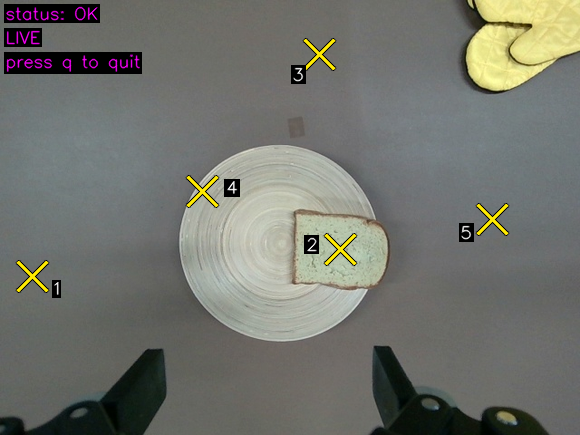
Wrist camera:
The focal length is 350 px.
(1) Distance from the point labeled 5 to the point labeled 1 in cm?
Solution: 76.3 centimetres
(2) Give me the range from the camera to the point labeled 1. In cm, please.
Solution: 59.2 centimetres
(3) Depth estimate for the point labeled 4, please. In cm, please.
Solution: 52.8 centimetres
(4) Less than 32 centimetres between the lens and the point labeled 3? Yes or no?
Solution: no
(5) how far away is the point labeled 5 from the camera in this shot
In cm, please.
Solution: 54.4 centimetres
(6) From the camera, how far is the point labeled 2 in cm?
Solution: 52.1 centimetres
